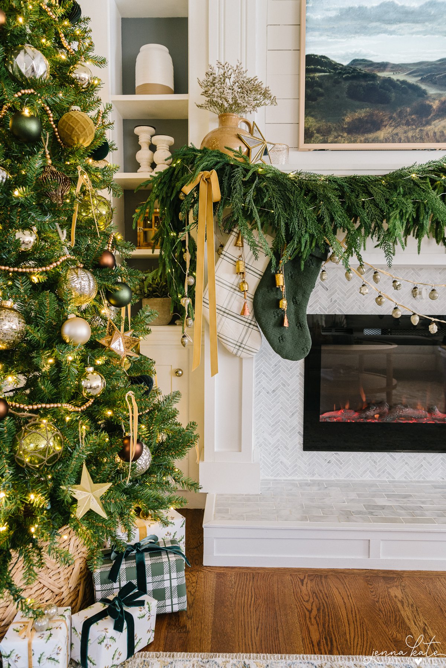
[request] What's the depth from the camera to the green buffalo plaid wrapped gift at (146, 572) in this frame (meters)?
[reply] 1.62 meters
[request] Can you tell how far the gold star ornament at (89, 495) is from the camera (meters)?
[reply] 1.24 meters
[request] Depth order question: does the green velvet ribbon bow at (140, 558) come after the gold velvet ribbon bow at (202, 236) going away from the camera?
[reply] no
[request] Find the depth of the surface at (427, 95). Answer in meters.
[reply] 2.28 meters
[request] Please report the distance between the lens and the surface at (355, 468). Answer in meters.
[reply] 2.46 meters
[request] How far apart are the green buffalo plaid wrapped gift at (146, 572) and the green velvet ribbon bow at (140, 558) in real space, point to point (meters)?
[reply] 0.05 meters
